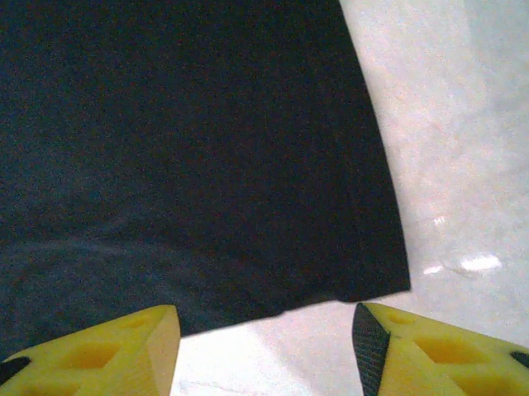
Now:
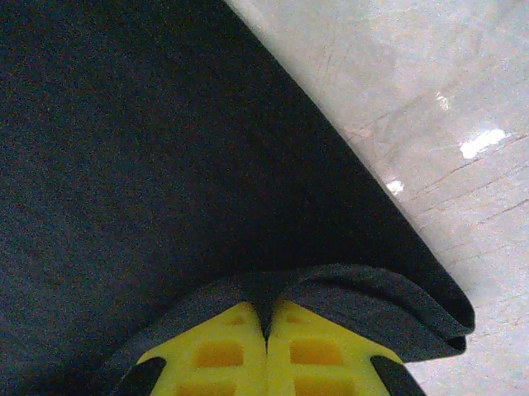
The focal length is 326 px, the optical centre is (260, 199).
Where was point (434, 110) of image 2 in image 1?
[500, 119]
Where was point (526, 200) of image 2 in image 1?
out of view
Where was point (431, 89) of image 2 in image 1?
[502, 103]
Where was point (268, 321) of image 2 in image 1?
on the gripper
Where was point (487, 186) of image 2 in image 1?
[526, 194]
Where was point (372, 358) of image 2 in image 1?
on the gripper
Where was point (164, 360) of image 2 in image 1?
on the gripper
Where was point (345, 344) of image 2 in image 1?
on the gripper
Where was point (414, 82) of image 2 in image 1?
[491, 95]
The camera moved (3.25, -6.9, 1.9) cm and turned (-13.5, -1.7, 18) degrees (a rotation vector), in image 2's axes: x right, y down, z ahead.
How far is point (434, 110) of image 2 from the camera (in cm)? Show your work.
In image 1: (500, 119)
Lens distortion: small
With the camera's turn undone = (500, 119) rotated by (13.5, 1.7, -18) degrees = (491, -58)
Parallax in y = -58 - 110 = -168 px
Pixels from centre = -58 - 199 = -257 px
Depth = (focal length * move down - pixels from centre * move ahead) / parallax = (326 * (-6.9) - (-257) * 1.9) / (-168) = (-2249.4 - (-488.3)) / (-168) = -1761.1 / (-168) = 10.5 cm
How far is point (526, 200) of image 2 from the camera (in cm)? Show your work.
In image 1: out of view, so can't triangulate
Depth ≈ 11.7 cm
